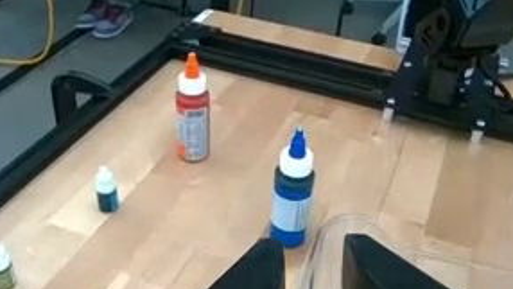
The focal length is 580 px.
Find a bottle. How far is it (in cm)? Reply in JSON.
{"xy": [192, 97], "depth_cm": 60.3}
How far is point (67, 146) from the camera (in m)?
0.653
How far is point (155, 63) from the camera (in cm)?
81.1
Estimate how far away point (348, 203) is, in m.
0.617
